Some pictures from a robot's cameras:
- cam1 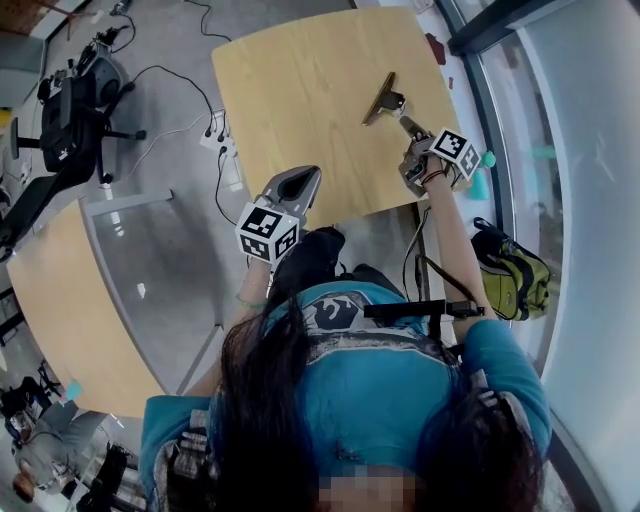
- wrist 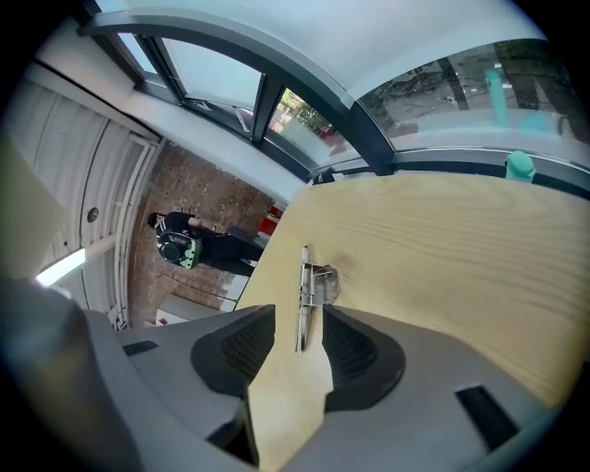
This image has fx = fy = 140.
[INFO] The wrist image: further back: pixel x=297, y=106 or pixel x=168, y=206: pixel x=168, y=206
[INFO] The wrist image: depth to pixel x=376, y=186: 0.19m
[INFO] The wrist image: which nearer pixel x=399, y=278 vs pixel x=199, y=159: pixel x=399, y=278
